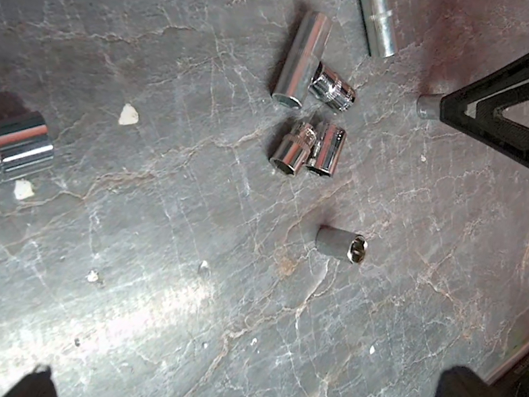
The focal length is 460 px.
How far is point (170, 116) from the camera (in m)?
0.205
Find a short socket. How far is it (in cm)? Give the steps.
Position in the image: (294, 152)
Edges: (279, 169), (313, 127)
Apparent span = √((313 - 279)² + (169 - 127)²) = 54 px
Actual span ≈ 2.8 cm
Distance = focal length × actual span / apparent span = 460 × 2.8 / 54 = 23.9 cm
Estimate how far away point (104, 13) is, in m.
0.185
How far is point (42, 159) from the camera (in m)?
0.157
